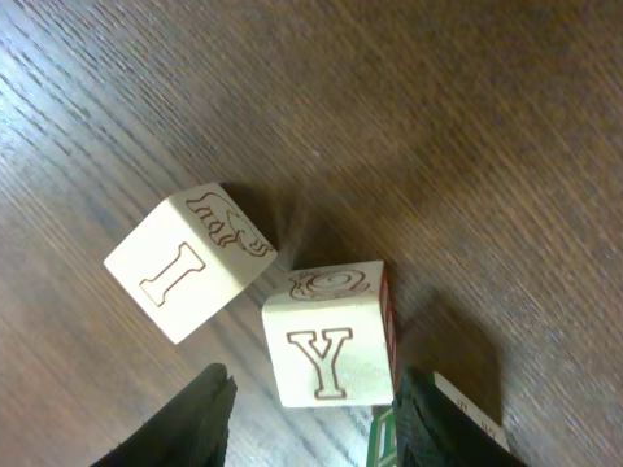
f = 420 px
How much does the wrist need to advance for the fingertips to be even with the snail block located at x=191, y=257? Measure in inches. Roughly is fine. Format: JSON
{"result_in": 1}
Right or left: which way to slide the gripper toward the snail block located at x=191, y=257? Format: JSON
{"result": "left"}
